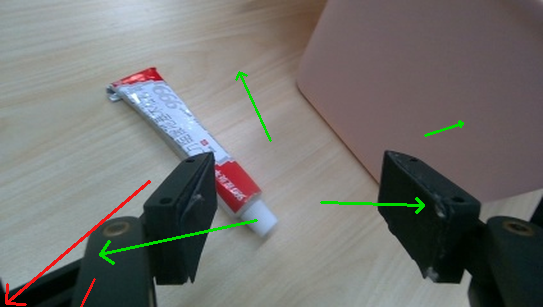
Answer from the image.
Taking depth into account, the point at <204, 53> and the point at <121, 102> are 7.0 cm apart.
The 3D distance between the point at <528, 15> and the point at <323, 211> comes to 13.1 cm.
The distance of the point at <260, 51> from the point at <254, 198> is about 12.8 cm.
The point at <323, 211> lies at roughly 17.9 cm from the camera.
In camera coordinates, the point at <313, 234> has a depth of 17.0 cm.
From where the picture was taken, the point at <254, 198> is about 15.0 cm away.
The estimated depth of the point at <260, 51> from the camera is 22.3 cm.
